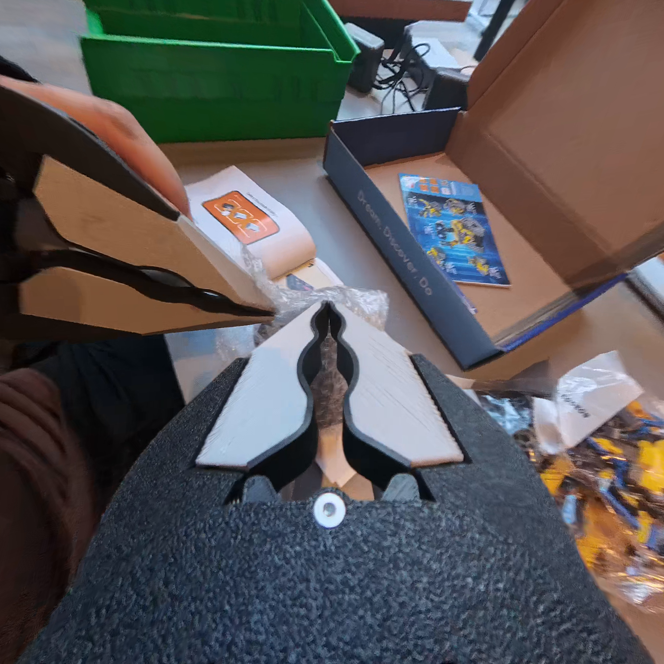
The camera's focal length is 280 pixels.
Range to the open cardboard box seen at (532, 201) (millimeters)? 379 mm or so.
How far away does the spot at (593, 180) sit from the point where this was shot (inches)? 13.2 in.
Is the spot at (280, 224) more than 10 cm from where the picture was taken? yes
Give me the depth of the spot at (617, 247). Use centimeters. The depth is 32.8 cm.
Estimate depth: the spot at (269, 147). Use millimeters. 385 mm or so.
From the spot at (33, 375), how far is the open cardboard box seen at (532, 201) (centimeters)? Approximately 63.8 cm.
